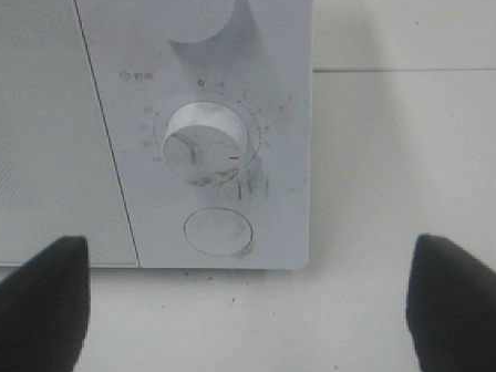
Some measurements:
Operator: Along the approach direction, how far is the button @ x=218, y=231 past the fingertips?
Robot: 14.9 centimeters
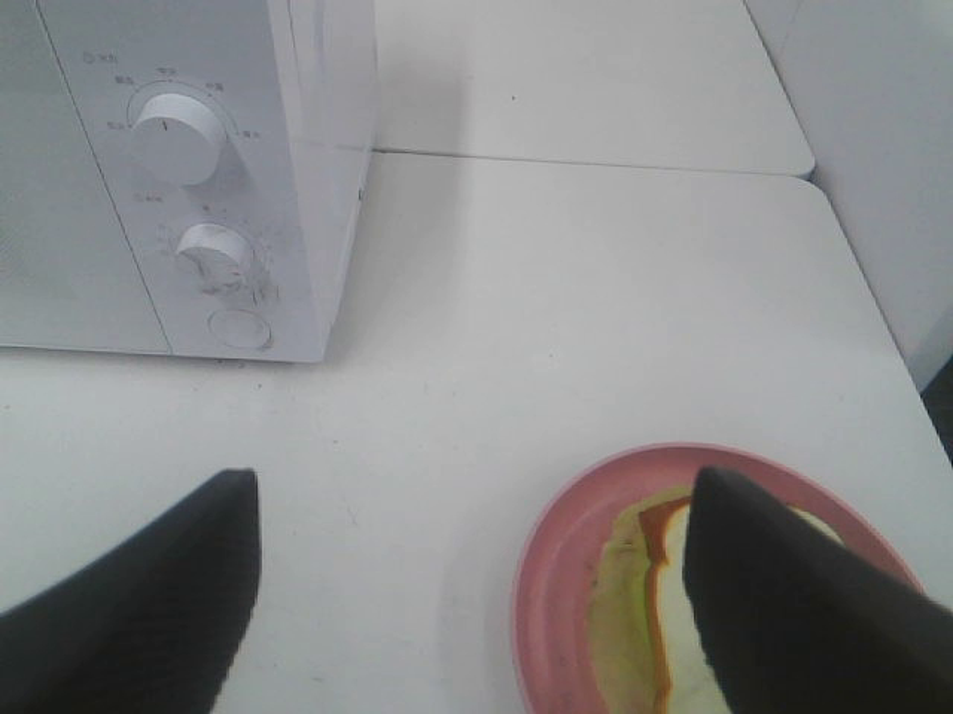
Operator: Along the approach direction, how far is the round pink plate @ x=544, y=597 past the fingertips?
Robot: 20.7 centimeters
